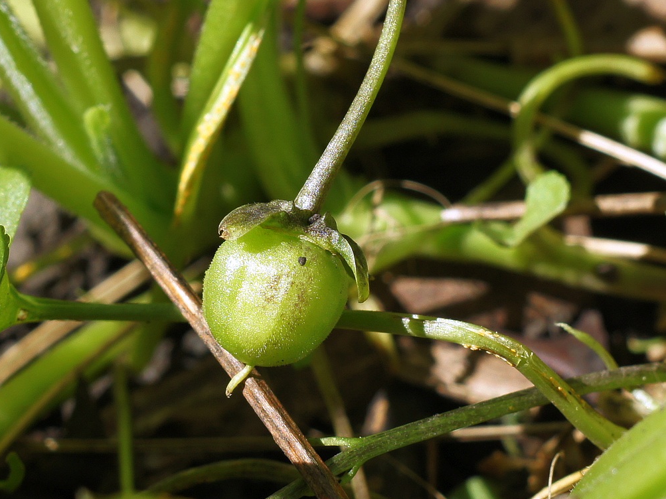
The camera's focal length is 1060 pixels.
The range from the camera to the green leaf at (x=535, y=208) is 6.9 cm.
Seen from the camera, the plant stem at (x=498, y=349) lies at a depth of 5.6 cm.
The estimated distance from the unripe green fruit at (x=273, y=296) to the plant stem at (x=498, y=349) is 1.3 cm.
